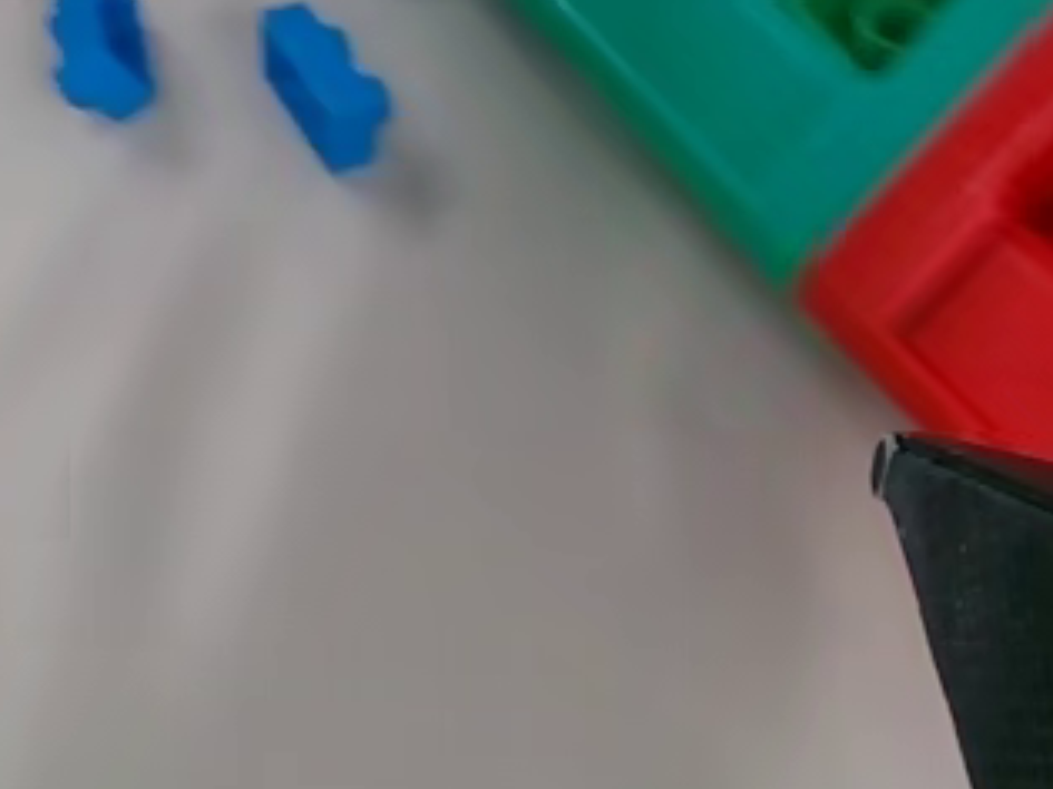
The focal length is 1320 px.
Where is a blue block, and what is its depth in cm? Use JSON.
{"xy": [335, 101], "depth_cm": 22.7}
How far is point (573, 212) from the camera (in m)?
0.228
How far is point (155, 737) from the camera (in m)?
0.170
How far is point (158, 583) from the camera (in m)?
0.184
